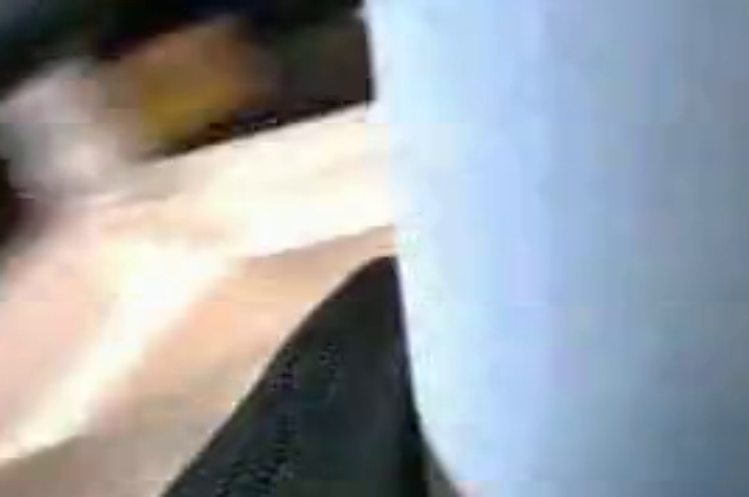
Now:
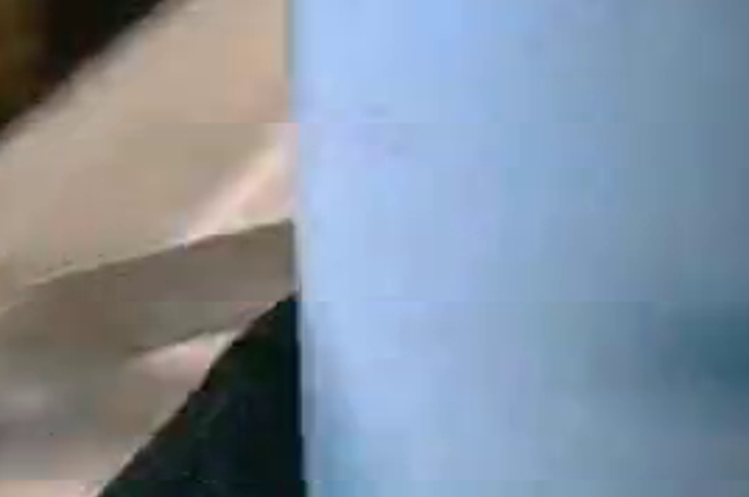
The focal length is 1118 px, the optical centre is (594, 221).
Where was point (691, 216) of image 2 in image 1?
out of view
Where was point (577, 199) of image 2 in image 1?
out of view
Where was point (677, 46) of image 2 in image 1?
out of view
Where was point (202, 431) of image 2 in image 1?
on the gripper
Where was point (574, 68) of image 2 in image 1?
out of view
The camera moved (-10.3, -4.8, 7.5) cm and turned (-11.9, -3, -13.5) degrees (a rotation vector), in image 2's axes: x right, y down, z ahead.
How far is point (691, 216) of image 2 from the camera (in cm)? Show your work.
In image 1: out of view, so can't triangulate
Depth by eye ~ 5.3 cm
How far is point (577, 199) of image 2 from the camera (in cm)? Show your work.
In image 1: out of view, so can't triangulate
Depth by eye ~ 5.3 cm
